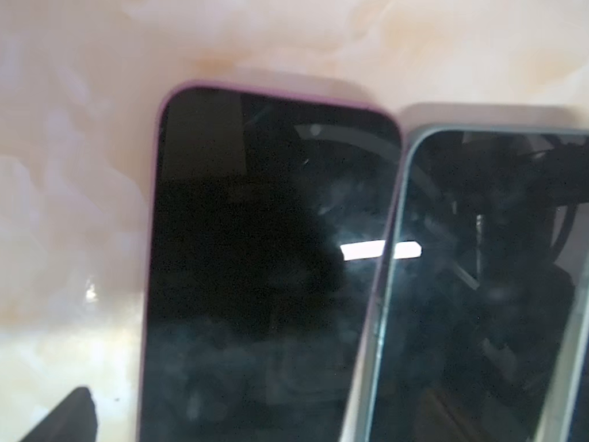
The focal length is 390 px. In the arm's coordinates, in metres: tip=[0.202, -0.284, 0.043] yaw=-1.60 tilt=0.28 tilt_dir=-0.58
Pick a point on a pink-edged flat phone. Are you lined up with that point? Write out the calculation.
Pink-edged flat phone: at (254, 294)
Going straight down, the gripper lands at: (237, 340)
Gap right in the picture ≈ 0.005 m
Gap up in the picture ≈ 0.014 m
Picture right, in the arm's axes = (cos(yaw), sin(yaw)) = (cos(-1.60), sin(-1.60)) = (-0.029, -1.000)
Picture up, in the arm's axes = (-sin(yaw), cos(yaw)) = (1.000, -0.029)
Move = gap right × picture right + gap up × picture up = 0.005 × (-0.029, -1.000) + 0.014 × (1.000, -0.029) = (0.014, -0.005) m
Goal = tip + move = (0.202, -0.284) + (0.014, -0.005) = (0.216, -0.289) m
Distance to move = √(0.014² + (-0.005)²) = 0.015 m
Lined up (within 0.02 m)? 0.015 < 0.02, so yes
